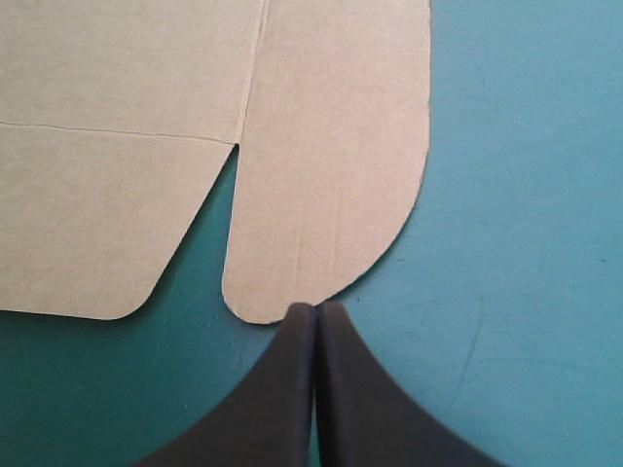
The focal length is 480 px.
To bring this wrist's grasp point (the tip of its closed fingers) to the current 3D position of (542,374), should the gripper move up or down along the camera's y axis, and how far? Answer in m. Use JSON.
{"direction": "down", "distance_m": 0.036}

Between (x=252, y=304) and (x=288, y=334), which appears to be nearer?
(x=288, y=334)

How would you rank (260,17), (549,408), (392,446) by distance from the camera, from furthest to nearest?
(260,17) > (549,408) > (392,446)

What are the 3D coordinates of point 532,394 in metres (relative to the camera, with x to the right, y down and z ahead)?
(0.091, 0.075, 0.199)

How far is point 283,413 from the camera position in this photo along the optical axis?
72mm

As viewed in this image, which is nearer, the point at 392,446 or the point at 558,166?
the point at 392,446

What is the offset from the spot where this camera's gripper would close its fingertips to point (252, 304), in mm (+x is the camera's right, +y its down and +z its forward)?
(-28, 11, 102)

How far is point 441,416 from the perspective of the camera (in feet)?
0.654

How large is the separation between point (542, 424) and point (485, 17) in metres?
0.207

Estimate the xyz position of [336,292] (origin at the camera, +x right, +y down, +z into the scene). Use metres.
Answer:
(0.012, 0.037, 0.221)

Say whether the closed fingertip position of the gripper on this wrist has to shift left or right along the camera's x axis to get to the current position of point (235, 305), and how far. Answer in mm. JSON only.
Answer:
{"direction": "left", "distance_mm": 37}

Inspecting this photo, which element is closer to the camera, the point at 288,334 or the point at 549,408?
the point at 288,334

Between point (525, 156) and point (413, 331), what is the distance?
0.104m

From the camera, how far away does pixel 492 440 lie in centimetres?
19.4

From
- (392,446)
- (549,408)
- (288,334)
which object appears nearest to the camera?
(392,446)

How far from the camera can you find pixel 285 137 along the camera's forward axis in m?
0.249

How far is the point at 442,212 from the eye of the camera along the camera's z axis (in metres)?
0.232

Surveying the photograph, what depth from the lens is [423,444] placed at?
65 mm

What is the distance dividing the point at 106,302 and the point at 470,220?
177mm

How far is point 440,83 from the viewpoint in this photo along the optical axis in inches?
10.09

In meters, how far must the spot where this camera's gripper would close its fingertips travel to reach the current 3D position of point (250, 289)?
0.109

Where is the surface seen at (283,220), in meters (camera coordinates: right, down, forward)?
(-0.013, 0.005, 0.236)

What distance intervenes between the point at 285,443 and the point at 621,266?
20.5cm

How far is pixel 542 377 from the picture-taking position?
201 millimetres

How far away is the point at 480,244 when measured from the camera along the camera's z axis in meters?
0.224

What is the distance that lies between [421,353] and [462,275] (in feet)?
0.132

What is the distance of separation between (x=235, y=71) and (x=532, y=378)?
207mm
